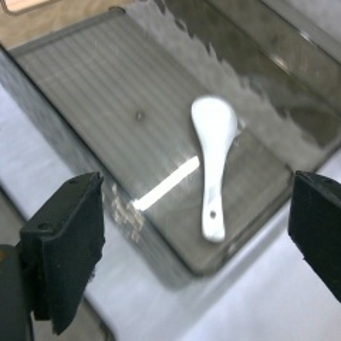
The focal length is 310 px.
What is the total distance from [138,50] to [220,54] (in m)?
0.082

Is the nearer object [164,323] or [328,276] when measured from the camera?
[328,276]

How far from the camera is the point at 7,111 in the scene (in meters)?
0.255

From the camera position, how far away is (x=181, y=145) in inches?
10.43

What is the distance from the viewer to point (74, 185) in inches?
3.58

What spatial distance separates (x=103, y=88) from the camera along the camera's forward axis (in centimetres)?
27.8

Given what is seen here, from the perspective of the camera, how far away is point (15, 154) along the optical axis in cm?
23.9

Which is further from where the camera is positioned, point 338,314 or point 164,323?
point 338,314

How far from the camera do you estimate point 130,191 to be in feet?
0.784

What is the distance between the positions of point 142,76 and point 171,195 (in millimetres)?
123

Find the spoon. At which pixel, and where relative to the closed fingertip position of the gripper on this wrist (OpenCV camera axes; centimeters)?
(213, 151), offset (2.5, -2.3, 14.0)

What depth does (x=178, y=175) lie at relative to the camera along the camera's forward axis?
0.252m

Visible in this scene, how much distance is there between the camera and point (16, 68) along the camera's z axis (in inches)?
7.29

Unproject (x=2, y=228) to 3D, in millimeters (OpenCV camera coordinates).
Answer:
(-115, 39, 211)

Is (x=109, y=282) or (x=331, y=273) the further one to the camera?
(x=109, y=282)

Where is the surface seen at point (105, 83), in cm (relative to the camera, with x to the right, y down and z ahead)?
(-5.9, -8.0, 28.2)

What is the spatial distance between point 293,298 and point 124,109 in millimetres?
202

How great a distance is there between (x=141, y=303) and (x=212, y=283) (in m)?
0.052
